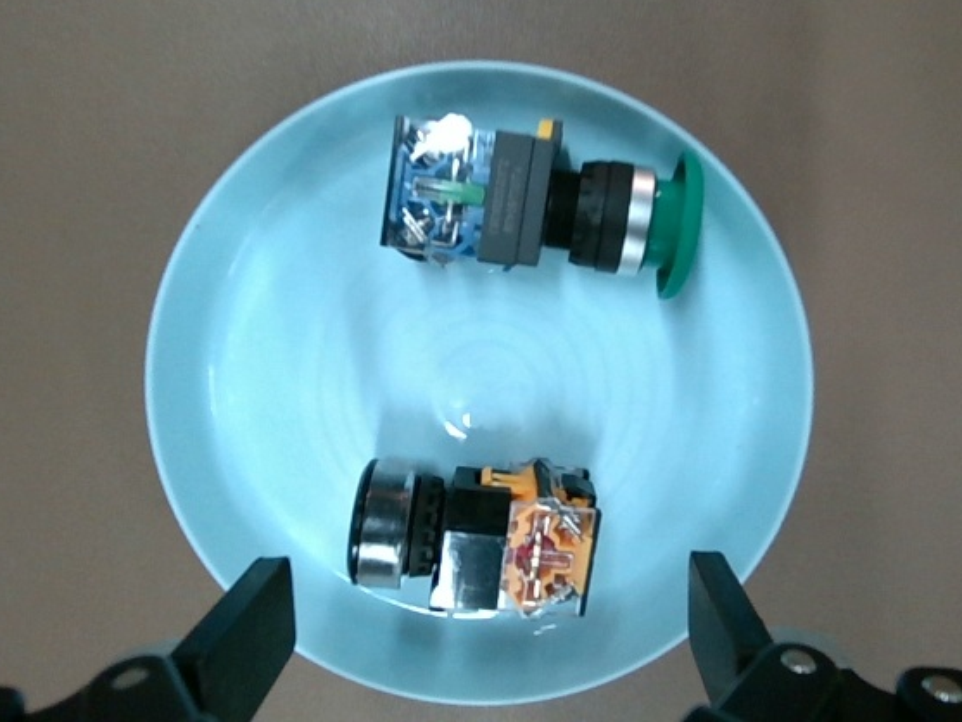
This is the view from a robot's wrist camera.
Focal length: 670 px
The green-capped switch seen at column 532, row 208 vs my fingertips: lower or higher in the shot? higher
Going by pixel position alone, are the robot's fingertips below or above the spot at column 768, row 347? below
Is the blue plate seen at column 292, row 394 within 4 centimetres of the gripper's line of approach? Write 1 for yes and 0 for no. 0
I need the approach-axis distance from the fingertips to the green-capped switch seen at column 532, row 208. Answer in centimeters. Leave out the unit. 1
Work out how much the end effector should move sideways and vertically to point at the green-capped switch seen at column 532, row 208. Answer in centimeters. 1 right; 9 up
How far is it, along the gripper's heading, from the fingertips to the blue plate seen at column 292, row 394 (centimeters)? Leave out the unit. 4
